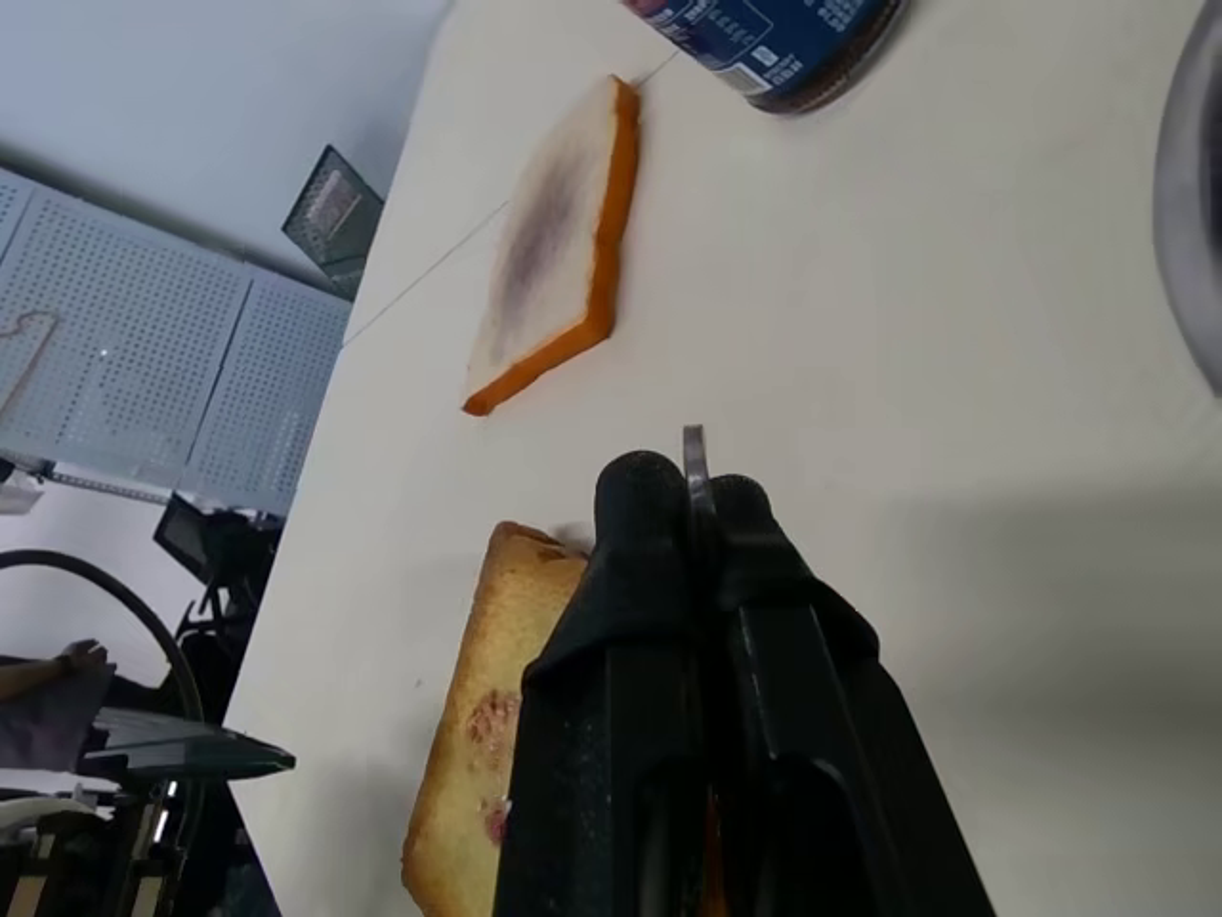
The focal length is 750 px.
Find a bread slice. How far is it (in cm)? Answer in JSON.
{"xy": [548, 314], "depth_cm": 28.4}
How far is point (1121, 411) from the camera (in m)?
0.114
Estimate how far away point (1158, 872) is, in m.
0.093
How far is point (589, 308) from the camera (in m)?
0.259
